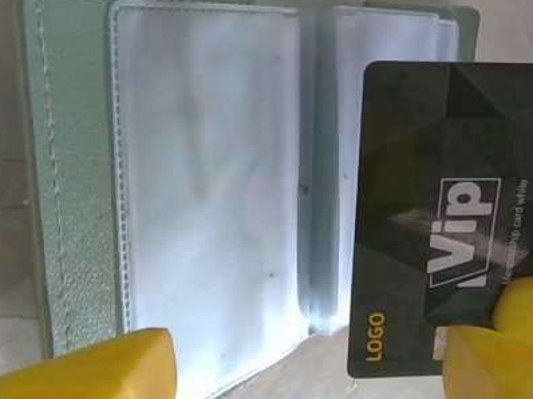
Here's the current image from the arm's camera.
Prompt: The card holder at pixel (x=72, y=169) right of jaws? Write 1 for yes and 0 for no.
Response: 0

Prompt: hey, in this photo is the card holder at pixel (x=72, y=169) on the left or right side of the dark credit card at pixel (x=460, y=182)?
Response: left

